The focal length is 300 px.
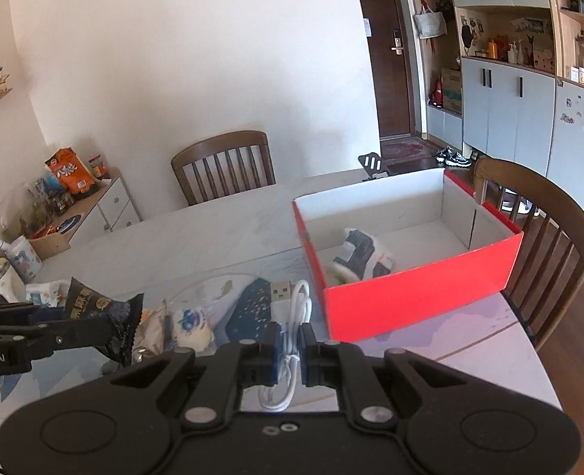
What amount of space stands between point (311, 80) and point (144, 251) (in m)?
1.047

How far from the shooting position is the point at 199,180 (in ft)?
4.516

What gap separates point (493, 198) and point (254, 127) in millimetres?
1798

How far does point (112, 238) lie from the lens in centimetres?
76.2

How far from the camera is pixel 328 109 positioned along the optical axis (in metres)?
1.328

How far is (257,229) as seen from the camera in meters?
0.633

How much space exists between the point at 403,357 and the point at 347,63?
1431mm

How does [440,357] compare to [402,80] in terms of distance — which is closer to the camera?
[440,357]

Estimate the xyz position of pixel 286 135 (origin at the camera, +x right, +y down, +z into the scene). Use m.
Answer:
(-0.027, -0.487, 1.373)

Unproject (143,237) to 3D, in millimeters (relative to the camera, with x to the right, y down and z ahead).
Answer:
(-387, -6, 717)

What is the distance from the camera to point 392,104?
2921 millimetres

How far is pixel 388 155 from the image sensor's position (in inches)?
106.73

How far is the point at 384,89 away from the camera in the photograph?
2.818 metres

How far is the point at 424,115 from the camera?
2.825m

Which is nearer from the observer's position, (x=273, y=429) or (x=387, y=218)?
(x=273, y=429)

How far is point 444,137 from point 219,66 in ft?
7.846

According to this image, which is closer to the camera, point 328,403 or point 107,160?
point 328,403
